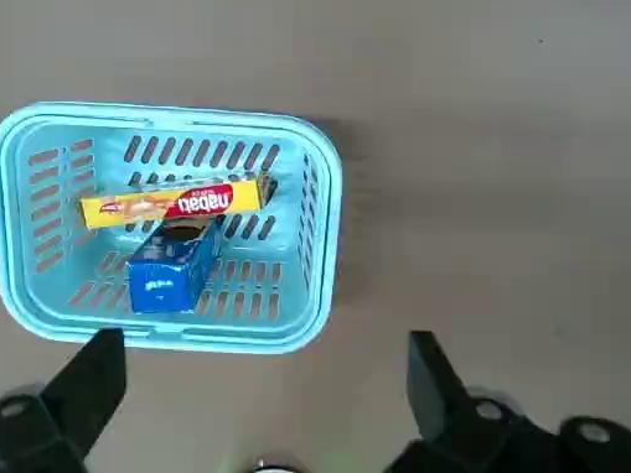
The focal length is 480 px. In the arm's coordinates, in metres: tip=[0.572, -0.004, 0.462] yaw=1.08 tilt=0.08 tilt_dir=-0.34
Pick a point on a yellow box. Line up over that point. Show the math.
Yellow box: at (211, 195)
Where the gripper would land: (289, 148)
Offset right in the picture ~ -0.083 m
Offset up in the picture ~ -0.038 m
Picture right, in the arm's axes = (cos(yaw), sin(yaw)) = (cos(1.08), sin(1.08)) = (0.471, 0.882)
Picture up, in the arm's axes = (-sin(yaw), cos(yaw)) = (-0.882, 0.471)
Move = offset right * picture right + offset up * picture up = -0.083 * (0.471, 0.882) + (-0.038) * (-0.882, 0.471) = (-0.006, -0.091) m
Goal = tip + move = (0.572, -0.004) + (-0.006, -0.091) = (0.566, -0.095) m
Distance to move = sqrt((-0.006)**2 + (-0.091)**2) = 0.091 m
Already lined up (within 0.02 m)? 0.091 >= 0.02, so no
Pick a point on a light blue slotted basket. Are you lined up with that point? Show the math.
Light blue slotted basket: at (53, 154)
Where the gripper would land: (289, 148)
Offset right in the picture ~ -0.247 m
Offset up in the picture ~ 0.010 m
Picture right, in the arm's axes = (cos(yaw), sin(yaw)) = (cos(1.08), sin(1.08)) = (0.471, 0.882)
Picture up, in the arm's axes = (-sin(yaw), cos(yaw)) = (-0.882, 0.471)
Move = offset right * picture right + offset up * picture up = -0.247 * (0.471, 0.882) + 0.010 * (-0.882, 0.471) = (-0.125, -0.213) m
Goal = tip + move = (0.572, -0.004) + (-0.125, -0.213) = (0.447, -0.217) m
Distance to move = sqrt((-0.125)**2 + (-0.213)**2) = 0.247 m
Lined up (within 0.02 m)? 0.247 >= 0.02, so no
